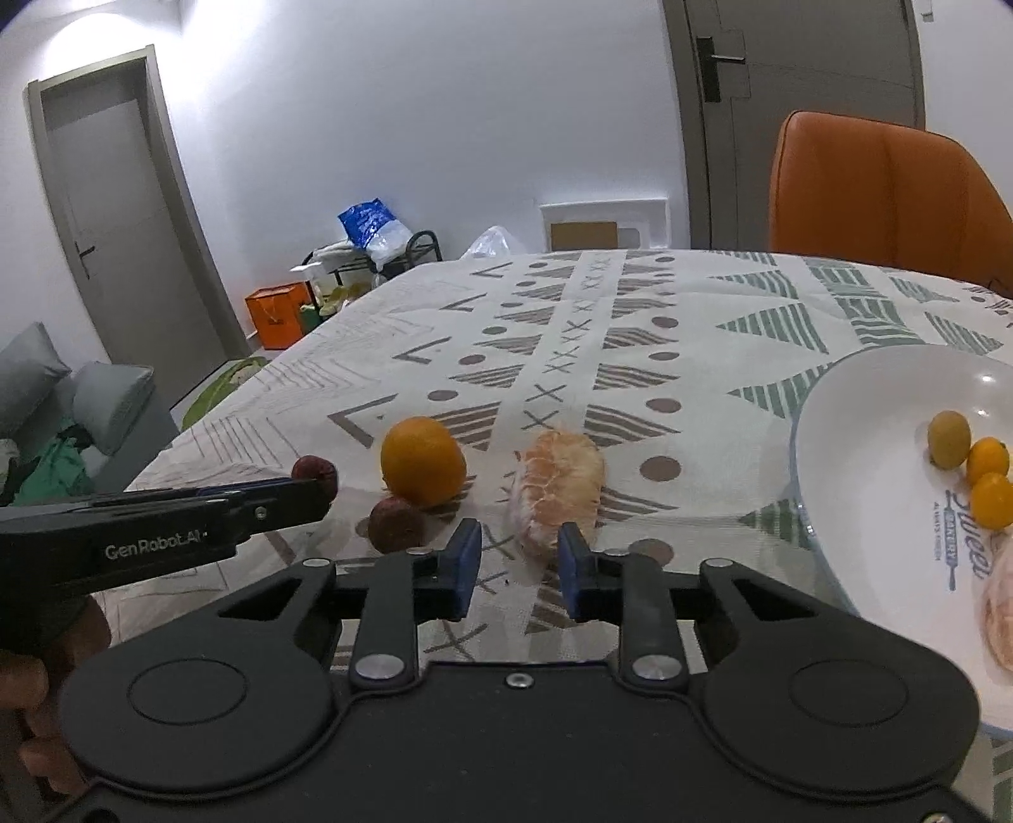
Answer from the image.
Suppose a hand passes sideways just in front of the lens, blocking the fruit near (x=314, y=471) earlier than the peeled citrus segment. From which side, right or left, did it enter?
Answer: Left.
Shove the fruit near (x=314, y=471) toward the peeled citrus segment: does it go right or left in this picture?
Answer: Right.
